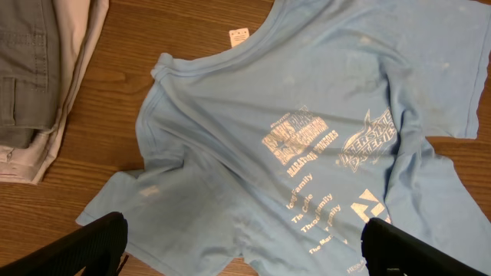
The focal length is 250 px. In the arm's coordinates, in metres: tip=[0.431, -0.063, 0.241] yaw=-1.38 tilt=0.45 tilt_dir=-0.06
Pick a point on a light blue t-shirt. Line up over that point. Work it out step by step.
Light blue t-shirt: at (285, 123)
Going straight down, the gripper lands at: (224, 159)
Offset right in the picture: about 0.084 m
Offset up in the picture: about 0.050 m
Picture right, in the arm's axes = (cos(yaw), sin(yaw)) = (cos(-1.38), sin(-1.38)) = (0.190, -0.982)
Picture up, in the arm's axes = (-sin(yaw), cos(yaw)) = (0.982, 0.190)
Move = offset right * picture right + offset up * picture up = 0.084 * (0.190, -0.982) + 0.050 * (0.982, 0.190) = (0.065, -0.073) m
New position = tip + move = (0.431, -0.063) + (0.065, -0.073) = (0.496, -0.136) m
Length of the move = sqrt(0.065^2 + (-0.073)^2) = 0.098 m
Lined up before the move (within 0.02 m)? 0.098 >= 0.02, so no
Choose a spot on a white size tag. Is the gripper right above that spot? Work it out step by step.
White size tag: at (239, 34)
Going straight down, the gripper lands at: (224, 159)
Offset right in the picture: about 0.019 m
Offset up in the picture: about 0.168 m
Picture right, in the arm's axes = (cos(yaw), sin(yaw)) = (cos(-1.38), sin(-1.38)) = (0.190, -0.982)
Picture up, in the arm's axes = (-sin(yaw), cos(yaw)) = (0.982, 0.190)
Move = offset right * picture right + offset up * picture up = 0.019 * (0.190, -0.982) + 0.168 * (0.982, 0.190) = (0.169, 0.013) m
New position = tip + move = (0.431, -0.063) + (0.169, 0.013) = (0.600, -0.050) m
Length of the move = sqrt(0.169^2 + 0.013^2) = 0.169 m
Lined up (within 0.02 m)? 0.169 >= 0.02, so no
